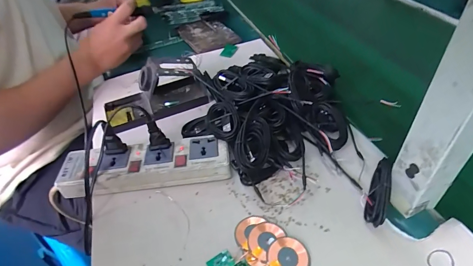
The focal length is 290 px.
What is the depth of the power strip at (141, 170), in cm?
37.5
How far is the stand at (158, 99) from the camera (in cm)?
46.7
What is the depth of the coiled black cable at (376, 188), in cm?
30.8
